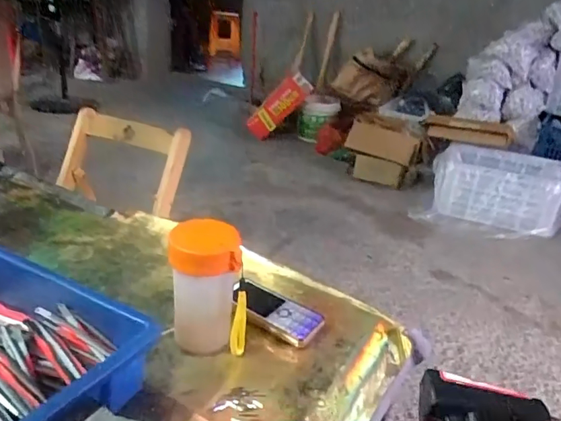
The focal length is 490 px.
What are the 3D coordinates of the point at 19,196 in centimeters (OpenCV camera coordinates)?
(-43.6, -2.4, 81.3)

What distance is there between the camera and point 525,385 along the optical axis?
1345 millimetres

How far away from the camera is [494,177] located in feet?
7.44

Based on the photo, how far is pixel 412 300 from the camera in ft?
5.46

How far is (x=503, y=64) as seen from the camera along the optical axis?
2581 mm

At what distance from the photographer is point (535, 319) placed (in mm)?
1657

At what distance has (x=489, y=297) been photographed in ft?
5.75

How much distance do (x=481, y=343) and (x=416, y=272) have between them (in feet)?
1.55

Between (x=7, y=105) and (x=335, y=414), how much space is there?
1.89 m

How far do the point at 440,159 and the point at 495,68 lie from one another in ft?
2.42

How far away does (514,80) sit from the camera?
2.55m

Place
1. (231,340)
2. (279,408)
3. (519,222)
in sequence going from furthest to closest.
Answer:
(519,222) → (231,340) → (279,408)

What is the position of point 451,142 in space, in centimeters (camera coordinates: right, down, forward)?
(84.2, -33.4, 240.9)

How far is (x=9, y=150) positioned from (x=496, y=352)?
1939 mm

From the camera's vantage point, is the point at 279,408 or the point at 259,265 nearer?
the point at 279,408

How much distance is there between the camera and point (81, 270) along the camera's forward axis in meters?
0.63

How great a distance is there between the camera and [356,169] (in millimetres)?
2578

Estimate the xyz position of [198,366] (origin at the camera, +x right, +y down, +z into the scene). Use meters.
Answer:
(-0.085, 0.162, 0.505)

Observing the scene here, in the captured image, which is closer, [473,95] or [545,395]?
[545,395]

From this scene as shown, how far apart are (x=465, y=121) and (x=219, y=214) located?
53.55 inches

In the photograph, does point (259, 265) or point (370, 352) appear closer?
point (370, 352)

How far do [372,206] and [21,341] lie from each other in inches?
84.06

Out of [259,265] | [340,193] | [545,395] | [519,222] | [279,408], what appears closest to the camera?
[279,408]
